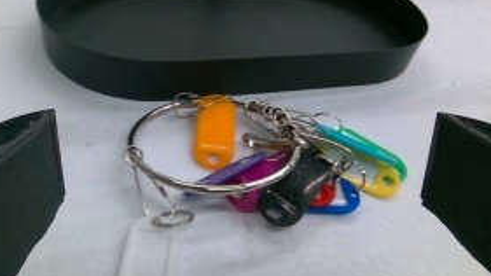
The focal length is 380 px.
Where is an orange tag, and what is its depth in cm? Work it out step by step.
Location: (215, 116)
Endpoints: (196, 131), (235, 131)
Span in pixels = 235 - 196 = 39 px
Real span ≈ 2.2 cm
Distance from the camera = focal length · real span / span in pixels = 380 · 2.2 / 39 = 21.4 cm
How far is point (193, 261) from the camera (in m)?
0.16
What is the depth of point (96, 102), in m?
0.23
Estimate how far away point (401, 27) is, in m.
0.33
